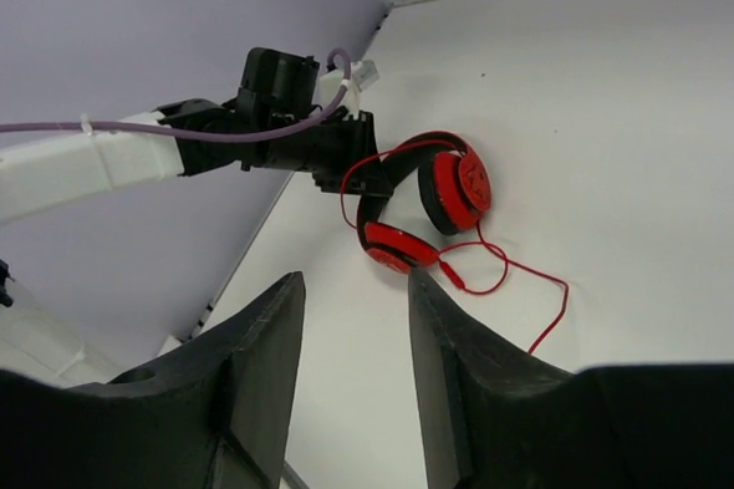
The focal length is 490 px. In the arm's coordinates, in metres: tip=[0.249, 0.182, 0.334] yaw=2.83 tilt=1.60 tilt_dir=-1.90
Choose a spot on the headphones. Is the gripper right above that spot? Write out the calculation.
Headphones: at (452, 174)
Spot straight below the gripper: (647, 482)
Error right in the picture ≈ -0.066 m
Error up in the picture ≈ 0.274 m
Picture right, in the arm's axes = (cos(yaw), sin(yaw)) = (cos(2.83), sin(2.83)) = (-0.952, 0.307)
Picture up, in the arm's axes = (-sin(yaw), cos(yaw)) = (-0.307, -0.952)
Move = error right * picture right + error up * picture up = -0.066 * (-0.952, 0.307) + 0.274 * (-0.307, -0.952) = (-0.021, -0.281) m
New position = tip + move = (0.249, 0.182) + (-0.021, -0.281) = (0.228, -0.099) m
Length of the move = sqrt((-0.021)^2 + (-0.281)^2) = 0.282 m
Lined up (within 0.02 m)? 0.282 >= 0.02, so no
